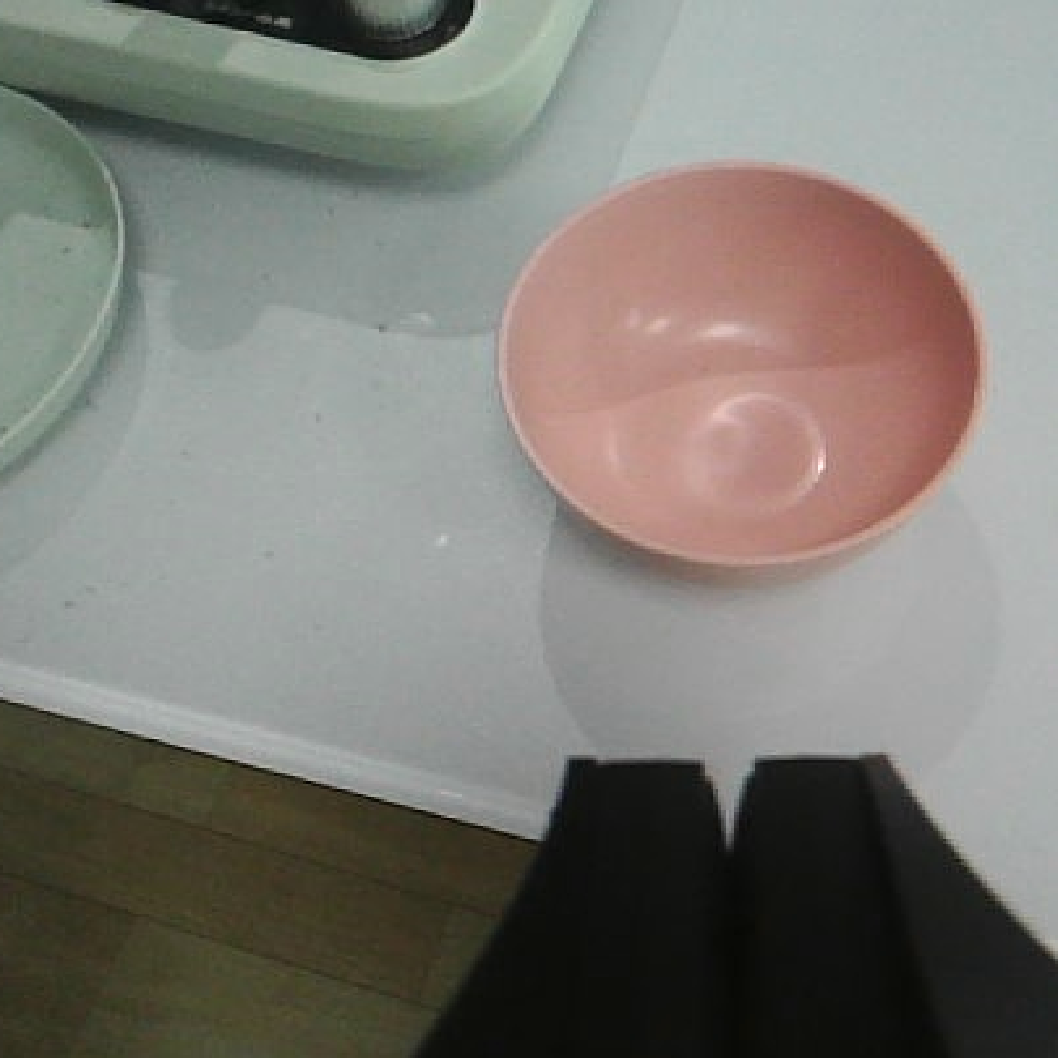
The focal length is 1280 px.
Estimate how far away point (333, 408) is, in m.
0.412
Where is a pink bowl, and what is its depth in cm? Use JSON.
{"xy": [740, 348], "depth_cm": 41.5}
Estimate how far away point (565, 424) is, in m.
0.374
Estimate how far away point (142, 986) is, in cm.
106.5
